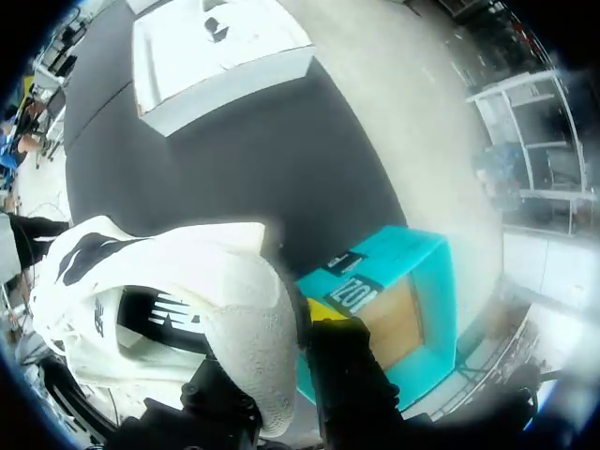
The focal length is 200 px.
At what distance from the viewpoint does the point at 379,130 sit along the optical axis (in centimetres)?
29.2

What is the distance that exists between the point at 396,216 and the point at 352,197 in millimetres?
104

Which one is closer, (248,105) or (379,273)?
(379,273)

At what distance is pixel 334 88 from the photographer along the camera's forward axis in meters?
0.319

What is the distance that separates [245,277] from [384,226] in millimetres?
343

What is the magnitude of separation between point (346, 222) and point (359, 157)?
0.124 meters

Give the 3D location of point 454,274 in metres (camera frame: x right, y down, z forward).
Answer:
(0.240, 0.072, 0.218)

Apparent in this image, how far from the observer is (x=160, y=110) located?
0.207 m

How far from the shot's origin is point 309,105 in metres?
0.317

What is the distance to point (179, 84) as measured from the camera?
0.896ft

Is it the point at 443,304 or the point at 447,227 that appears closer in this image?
the point at 447,227

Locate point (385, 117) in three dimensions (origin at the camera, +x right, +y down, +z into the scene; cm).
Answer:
(14.4, -17.0, 25.3)

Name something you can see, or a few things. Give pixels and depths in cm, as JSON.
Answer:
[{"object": "white shoe", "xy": [216, 271], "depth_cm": 7.8}]

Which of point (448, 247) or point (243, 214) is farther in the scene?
point (243, 214)

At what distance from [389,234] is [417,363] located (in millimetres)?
396

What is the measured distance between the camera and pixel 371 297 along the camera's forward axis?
19.7 centimetres

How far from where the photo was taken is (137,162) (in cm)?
28.3

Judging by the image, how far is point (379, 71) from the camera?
194 mm
